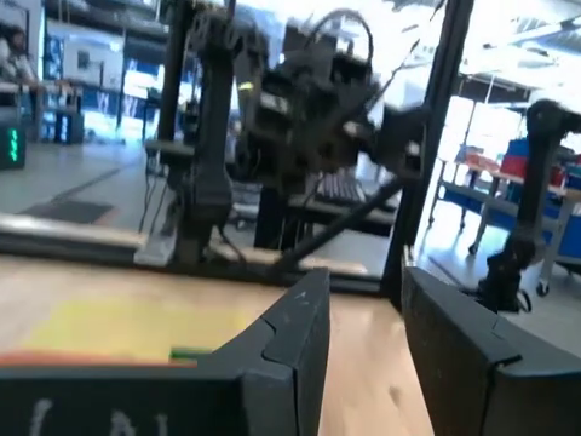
### What's the depth of the spot at (52, 182) in this frame?
A: 5.0 feet
B: 8.3 feet
C: 13.6 feet
C: 13.6 feet

### What depth would a depth sensor at the camera report for the spot at (502, 34)?
A: 32.1 feet
B: 14.9 feet
B: 14.9 feet

### Do you think the spot at (168, 222) or the spot at (74, 86) is closer to the camera?
A: the spot at (168, 222)
B: the spot at (74, 86)
A: the spot at (168, 222)

### What depth would a depth sensor at the camera report for the spot at (4, 172)?
A: 13.6 feet
B: 29.5 feet
A: 13.6 feet

